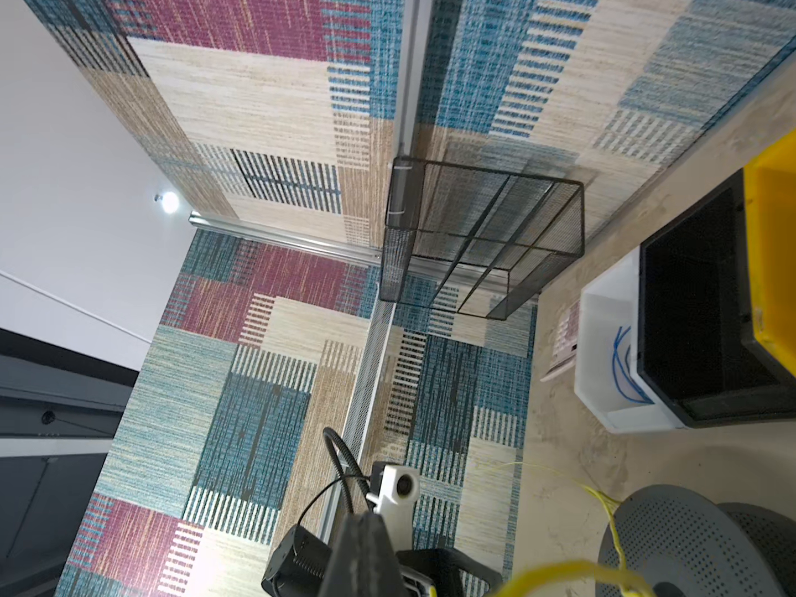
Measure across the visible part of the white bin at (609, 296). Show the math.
Real size ~ 18.7 cm
Edge pixels: (597, 278), (634, 432)
Size in the image = sqrt((634 - 597)**2 + (432 - 278)**2) = 158 px
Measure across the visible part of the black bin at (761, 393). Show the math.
Real size ~ 18.5 cm
Edge pixels: (672, 221), (746, 422)
Size in the image = sqrt((746 - 672)**2 + (422 - 221)**2) = 214 px
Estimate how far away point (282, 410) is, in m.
0.918
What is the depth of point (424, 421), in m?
0.907
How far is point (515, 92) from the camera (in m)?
0.518
